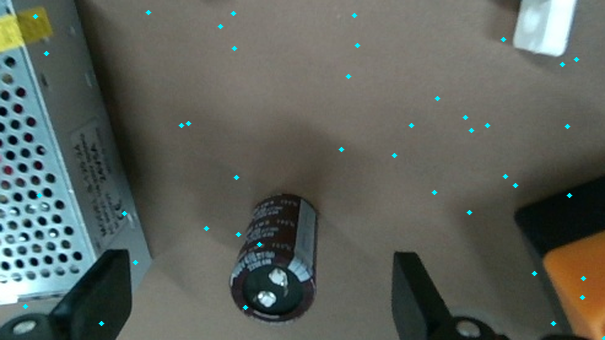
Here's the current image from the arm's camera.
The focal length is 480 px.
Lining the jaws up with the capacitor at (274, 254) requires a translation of 0.5 cm right and 1.1 cm up.
